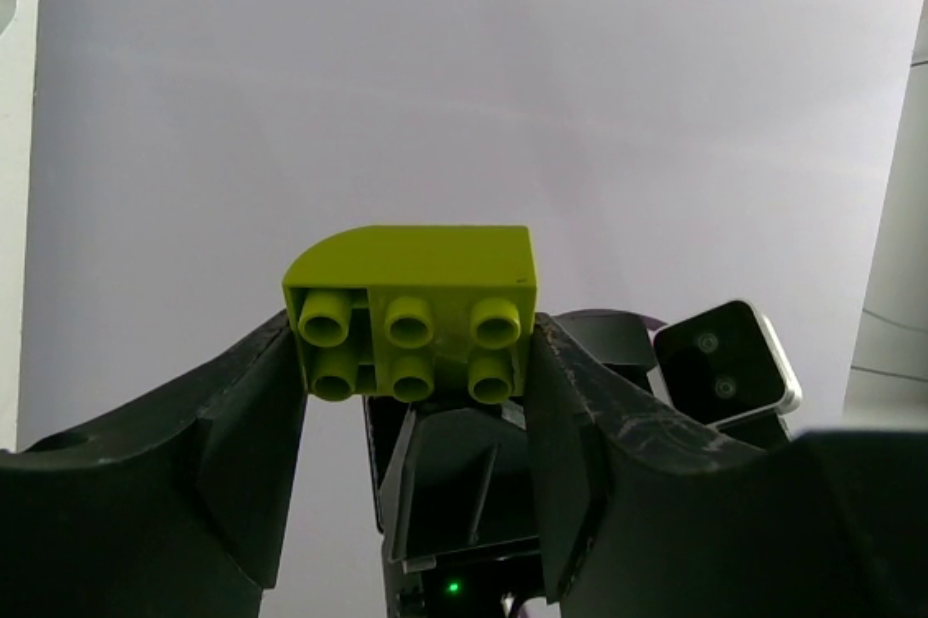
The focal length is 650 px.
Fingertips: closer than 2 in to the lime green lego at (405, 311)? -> yes
